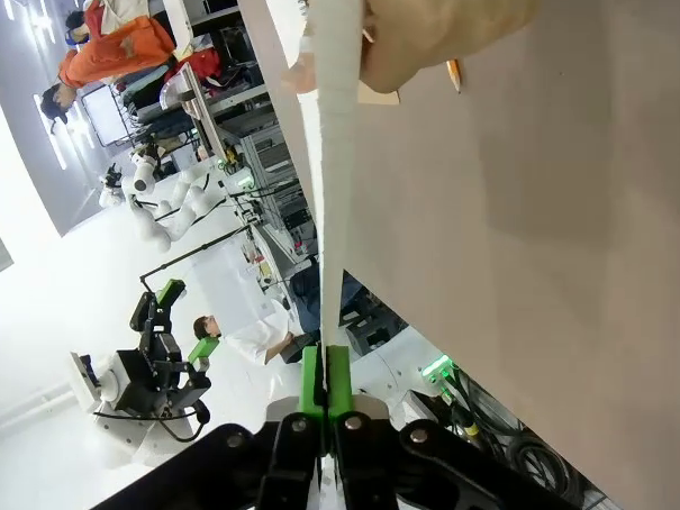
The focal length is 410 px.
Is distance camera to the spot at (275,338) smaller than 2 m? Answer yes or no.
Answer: no
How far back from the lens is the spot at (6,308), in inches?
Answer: approx. 121.4 in
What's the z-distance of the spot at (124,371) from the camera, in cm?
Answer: approx. 42.2 cm
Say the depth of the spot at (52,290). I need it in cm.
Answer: approx. 325.2 cm
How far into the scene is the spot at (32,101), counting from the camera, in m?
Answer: approx. 3.432 m
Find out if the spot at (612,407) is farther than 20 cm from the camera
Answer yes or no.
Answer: yes
